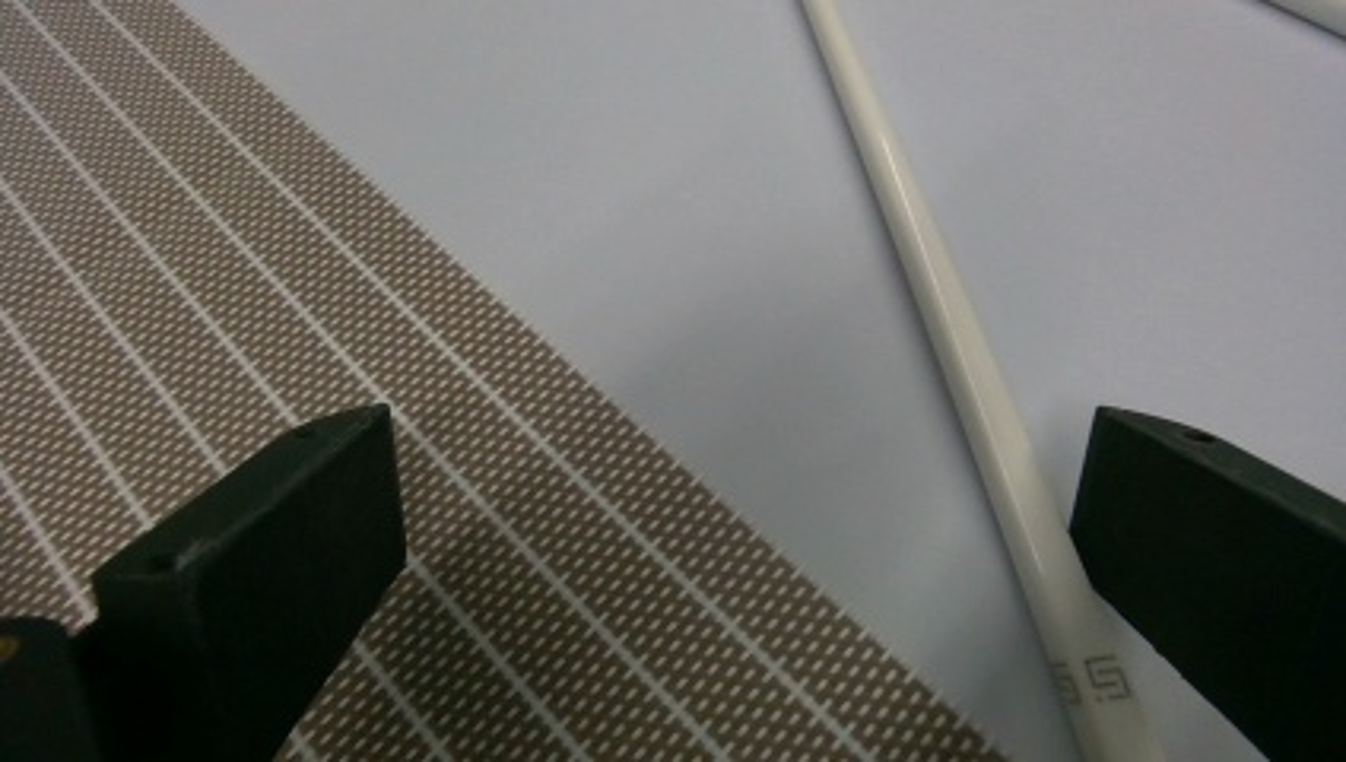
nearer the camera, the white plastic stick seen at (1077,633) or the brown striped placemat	the white plastic stick
